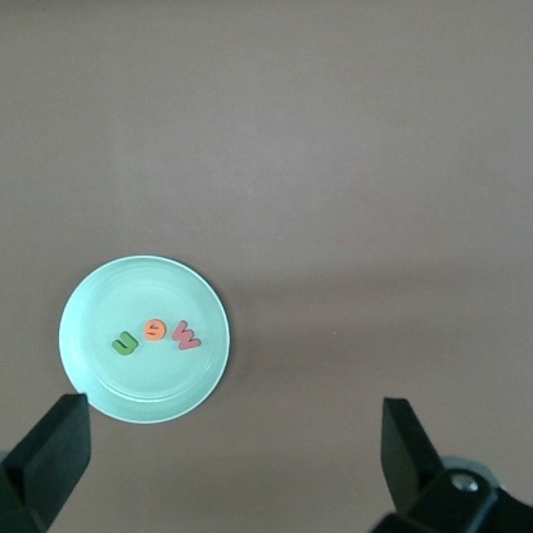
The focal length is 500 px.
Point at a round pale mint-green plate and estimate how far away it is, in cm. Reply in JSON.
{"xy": [139, 379], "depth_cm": 59.9}
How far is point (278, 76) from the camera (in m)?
0.593
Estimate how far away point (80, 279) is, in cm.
60.0
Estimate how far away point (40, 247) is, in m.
0.599
